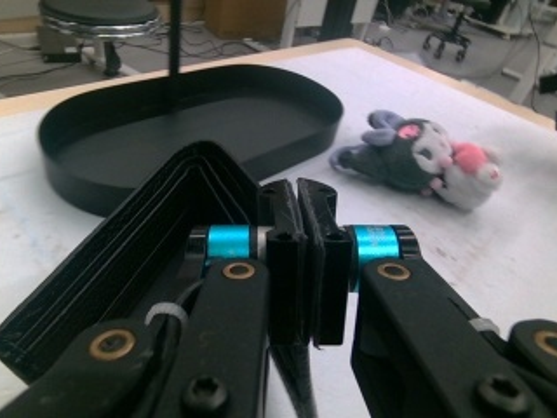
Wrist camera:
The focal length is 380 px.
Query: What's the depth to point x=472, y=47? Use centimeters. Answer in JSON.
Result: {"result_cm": 332.0}
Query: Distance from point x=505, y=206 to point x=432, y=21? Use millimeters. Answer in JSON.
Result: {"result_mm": 3760}
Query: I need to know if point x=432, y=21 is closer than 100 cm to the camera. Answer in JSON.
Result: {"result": false}
